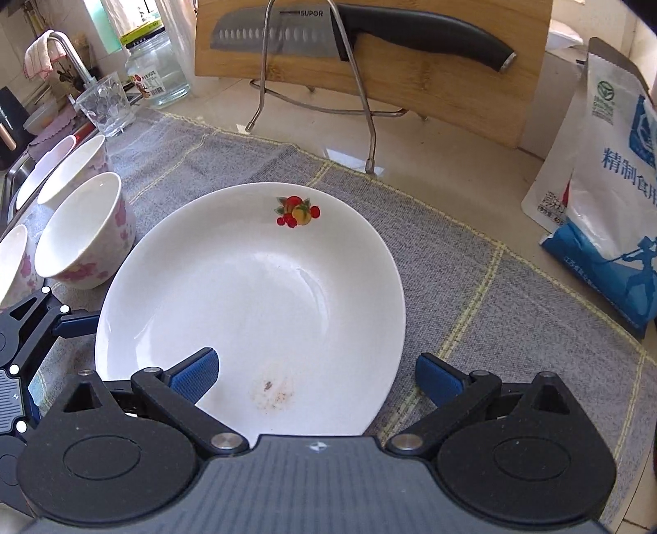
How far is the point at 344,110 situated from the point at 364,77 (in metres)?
0.09

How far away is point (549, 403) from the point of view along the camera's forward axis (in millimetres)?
67

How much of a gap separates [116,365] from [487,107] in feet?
0.93

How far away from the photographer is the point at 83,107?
0.32 metres

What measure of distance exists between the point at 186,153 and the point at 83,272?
0.18 meters

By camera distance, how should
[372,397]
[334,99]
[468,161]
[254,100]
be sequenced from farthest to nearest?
[254,100] > [334,99] > [468,161] > [372,397]

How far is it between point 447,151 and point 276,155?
6.02 inches

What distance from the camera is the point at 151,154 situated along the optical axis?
30.4 cm

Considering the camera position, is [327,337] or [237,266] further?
[237,266]

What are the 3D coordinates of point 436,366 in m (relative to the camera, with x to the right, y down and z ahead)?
(0.046, 0.033, 0.109)

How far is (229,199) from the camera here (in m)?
0.20

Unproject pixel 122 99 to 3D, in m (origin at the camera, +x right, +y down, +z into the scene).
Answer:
(-0.314, -0.292, 0.353)

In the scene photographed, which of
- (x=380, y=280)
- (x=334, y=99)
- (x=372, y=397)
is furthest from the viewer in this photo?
(x=334, y=99)

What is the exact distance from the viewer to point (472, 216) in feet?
0.65

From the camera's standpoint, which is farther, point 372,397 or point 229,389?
point 229,389

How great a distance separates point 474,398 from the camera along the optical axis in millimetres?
70

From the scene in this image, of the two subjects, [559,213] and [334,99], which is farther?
[334,99]

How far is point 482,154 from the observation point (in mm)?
229

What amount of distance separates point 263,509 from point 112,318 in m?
0.18

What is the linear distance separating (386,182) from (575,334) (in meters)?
0.18

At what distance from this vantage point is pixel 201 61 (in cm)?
27.8

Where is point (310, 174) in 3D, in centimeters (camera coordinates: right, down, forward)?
(-0.5, -8.6, 24.0)

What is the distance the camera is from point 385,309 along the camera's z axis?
0.14m
